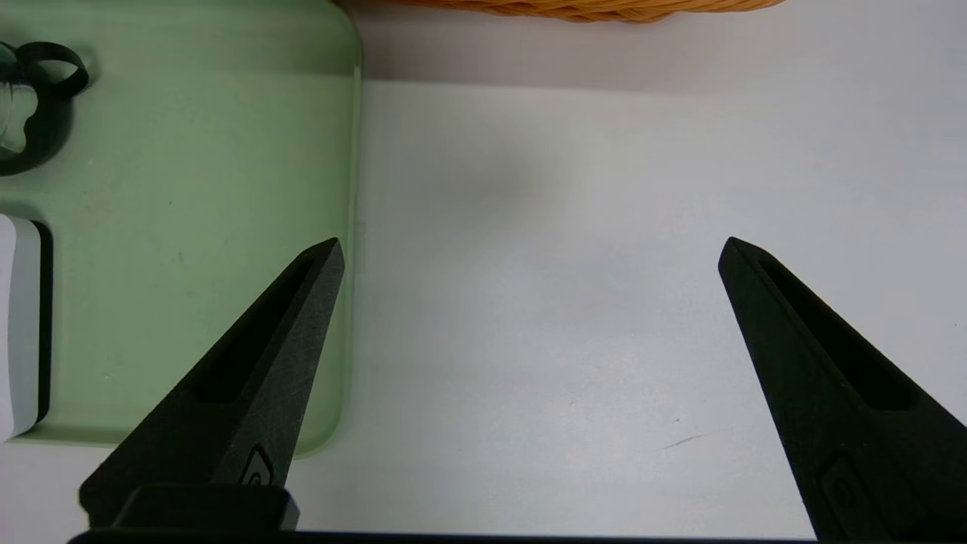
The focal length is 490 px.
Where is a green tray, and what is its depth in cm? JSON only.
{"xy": [193, 186], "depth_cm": 29.3}
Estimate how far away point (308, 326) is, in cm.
9.5
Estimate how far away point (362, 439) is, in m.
0.29
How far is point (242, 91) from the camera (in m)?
0.29
